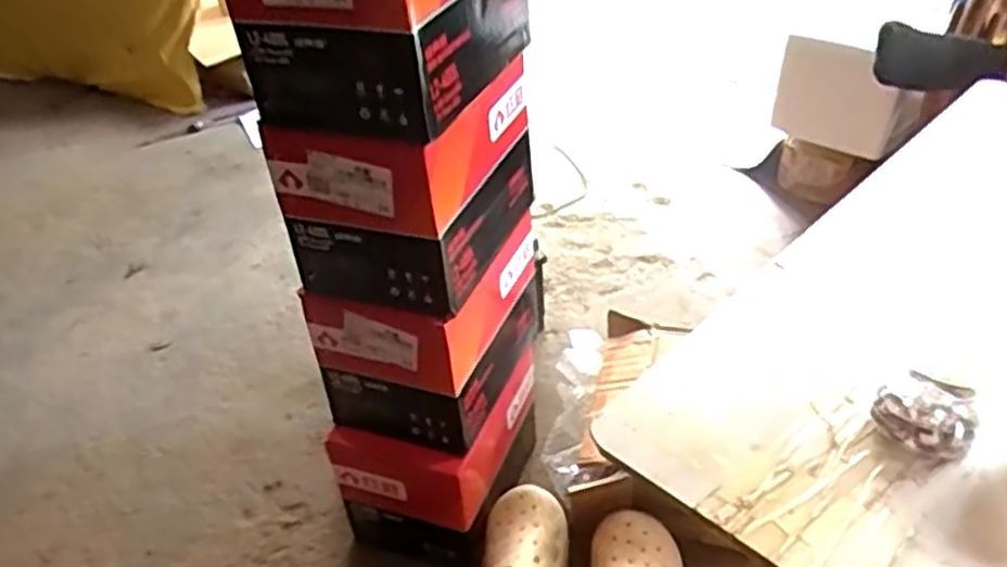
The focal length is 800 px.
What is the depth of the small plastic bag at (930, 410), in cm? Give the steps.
Edge pixels: (873, 401), (975, 434)
Real span: about 8.1 cm
Span in the image = sqrt((975 - 873)^2 + (434 - 401)^2) = 107 px
Distance = focal length * real span / span in the image = 800 * 8.1 / 107 = 60.6 cm
